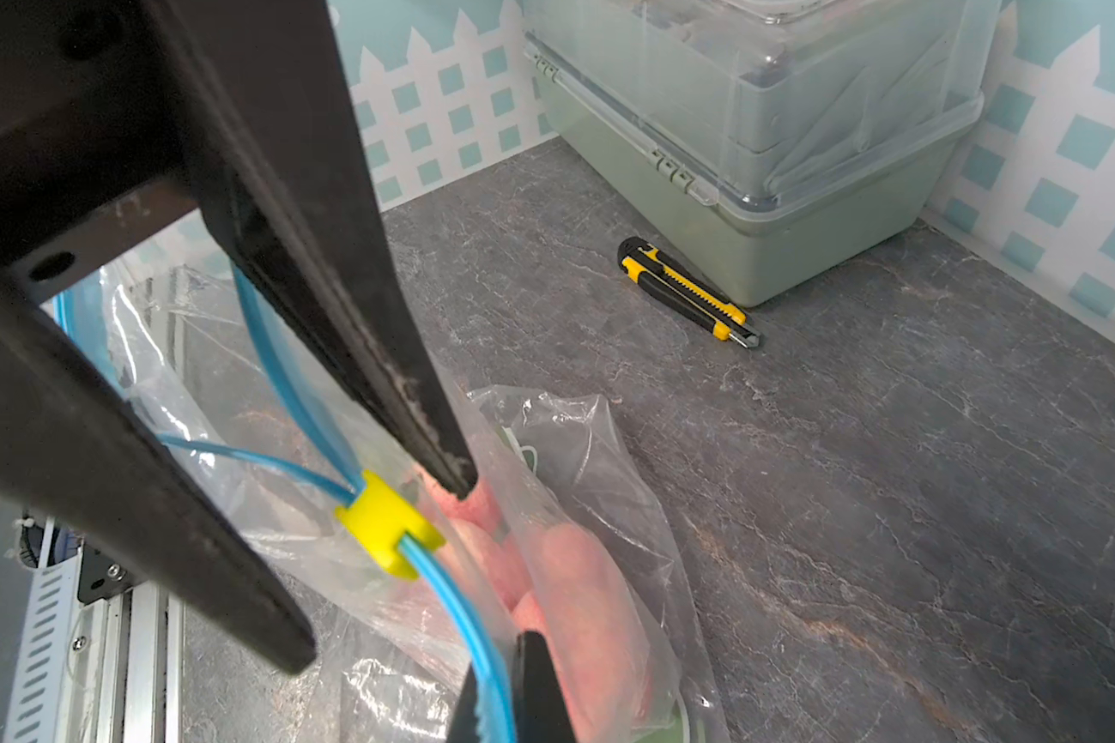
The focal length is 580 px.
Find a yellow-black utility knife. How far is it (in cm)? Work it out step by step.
Location: (660, 277)
Edges: (619, 247), (758, 345)
Size in the image = sqrt((758 - 619)^2 + (345 - 247)^2) = 170 px
Physical size: about 15.6 cm
Distance = focal length * physical size / size in the image = 580 * 15.6 / 170 = 53.2 cm
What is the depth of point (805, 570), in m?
0.387
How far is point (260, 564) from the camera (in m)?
0.084
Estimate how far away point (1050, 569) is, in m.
0.376
